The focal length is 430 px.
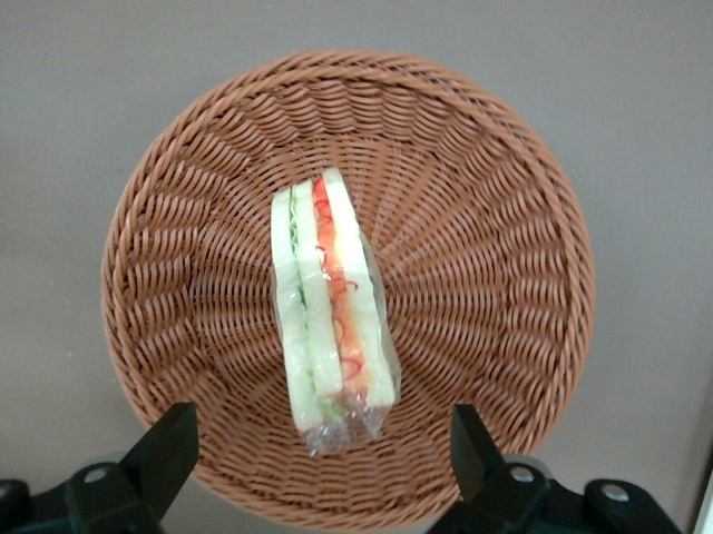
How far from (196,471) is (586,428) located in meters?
0.282

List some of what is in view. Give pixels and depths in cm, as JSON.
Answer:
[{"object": "basket", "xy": [479, 223], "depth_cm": 29.1}]

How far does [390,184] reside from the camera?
0.937 feet

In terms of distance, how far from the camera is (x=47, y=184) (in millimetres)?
297

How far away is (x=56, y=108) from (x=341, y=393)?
27.6cm

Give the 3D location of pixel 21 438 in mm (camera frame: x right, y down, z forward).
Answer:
(-253, 125, 323)

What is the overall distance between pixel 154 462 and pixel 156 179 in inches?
6.94

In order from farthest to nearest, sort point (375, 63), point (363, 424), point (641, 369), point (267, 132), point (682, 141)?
1. point (641, 369)
2. point (682, 141)
3. point (267, 132)
4. point (375, 63)
5. point (363, 424)

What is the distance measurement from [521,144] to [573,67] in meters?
0.102

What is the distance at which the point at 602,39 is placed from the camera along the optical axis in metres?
0.289

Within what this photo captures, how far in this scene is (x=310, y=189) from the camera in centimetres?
25.8

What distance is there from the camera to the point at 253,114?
0.253m

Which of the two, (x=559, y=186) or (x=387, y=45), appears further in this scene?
(x=387, y=45)

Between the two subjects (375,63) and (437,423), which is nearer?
(375,63)

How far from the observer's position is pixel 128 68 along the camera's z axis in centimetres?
28.8

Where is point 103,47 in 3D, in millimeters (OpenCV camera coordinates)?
(-171, -150, 286)

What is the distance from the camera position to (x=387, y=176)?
0.937ft

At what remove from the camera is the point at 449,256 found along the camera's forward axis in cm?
29.1
